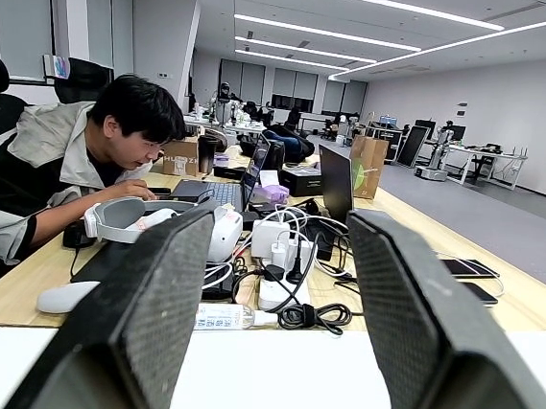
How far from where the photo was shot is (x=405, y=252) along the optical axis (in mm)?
67

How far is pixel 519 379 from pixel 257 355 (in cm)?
40.7

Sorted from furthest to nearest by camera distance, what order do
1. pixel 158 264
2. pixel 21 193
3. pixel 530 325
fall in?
pixel 21 193
pixel 530 325
pixel 158 264

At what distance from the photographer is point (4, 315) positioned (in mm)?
425

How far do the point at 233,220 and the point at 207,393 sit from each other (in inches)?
12.27

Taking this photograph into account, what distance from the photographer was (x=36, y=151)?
28.71 inches

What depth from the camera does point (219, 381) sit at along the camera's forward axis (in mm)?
359

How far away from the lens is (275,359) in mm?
399

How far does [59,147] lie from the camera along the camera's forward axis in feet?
2.474

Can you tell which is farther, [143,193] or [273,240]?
[143,193]

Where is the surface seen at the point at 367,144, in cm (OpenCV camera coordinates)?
(42.9, -27.6, 131.7)

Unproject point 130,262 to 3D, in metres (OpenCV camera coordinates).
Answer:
(-0.031, 0.013, 0.065)

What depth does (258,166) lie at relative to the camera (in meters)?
1.015

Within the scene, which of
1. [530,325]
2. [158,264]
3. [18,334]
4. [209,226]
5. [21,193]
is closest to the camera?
[158,264]

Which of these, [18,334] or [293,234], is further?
[293,234]

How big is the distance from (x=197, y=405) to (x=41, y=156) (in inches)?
28.01

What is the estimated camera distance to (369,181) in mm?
1350

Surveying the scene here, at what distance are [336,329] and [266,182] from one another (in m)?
0.682

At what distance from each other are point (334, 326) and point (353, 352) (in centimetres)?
5.2

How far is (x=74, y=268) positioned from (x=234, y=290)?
305mm

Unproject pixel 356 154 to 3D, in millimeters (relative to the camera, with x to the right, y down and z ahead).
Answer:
(412, -247, 1425)

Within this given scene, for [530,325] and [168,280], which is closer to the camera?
[168,280]

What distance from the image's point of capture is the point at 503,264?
0.813 m
